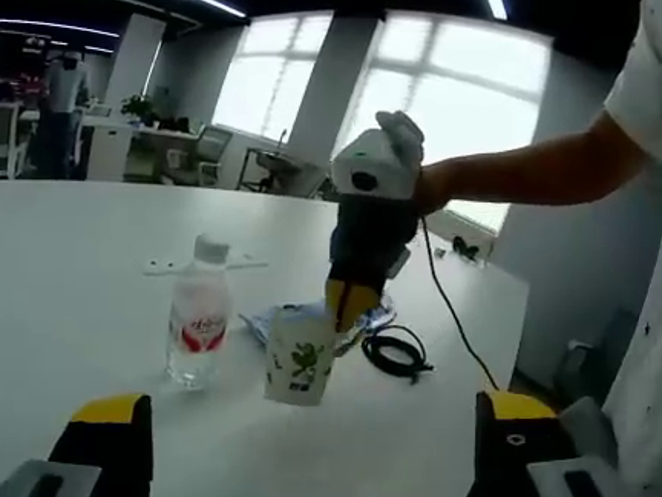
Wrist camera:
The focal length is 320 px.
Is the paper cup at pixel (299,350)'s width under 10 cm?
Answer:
Yes.
